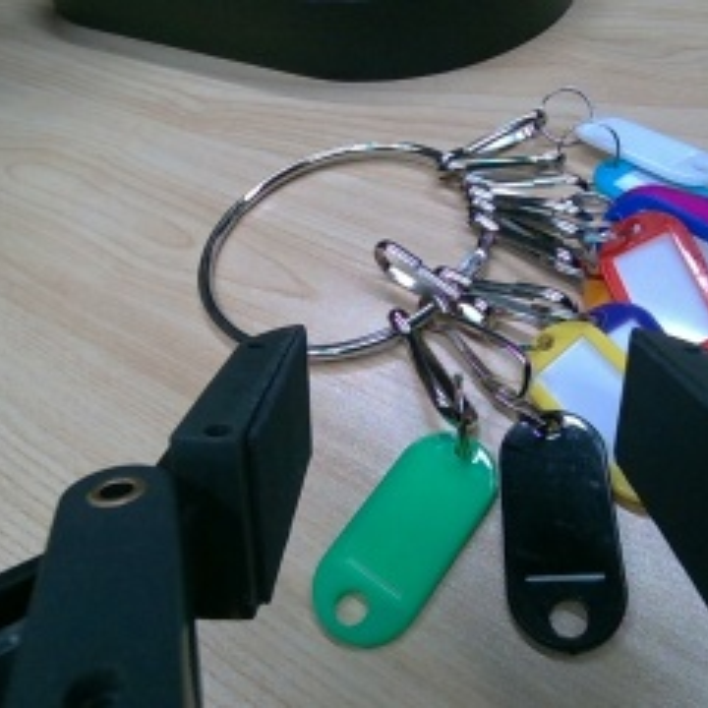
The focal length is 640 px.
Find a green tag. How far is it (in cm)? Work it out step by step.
Pixel: (387, 559)
Opposite edges: (360, 509), (447, 569)
Apparent size = sqrt((447 - 360)**2 + (569 - 509)**2) = 106 px
Physical size ~ 2.1 cm
Distance from the camera = focal length * physical size / apparent size = 640 * 2.1 / 106 = 12.7 cm
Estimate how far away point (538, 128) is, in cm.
20.3
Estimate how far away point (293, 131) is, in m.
0.229
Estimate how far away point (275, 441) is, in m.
0.082
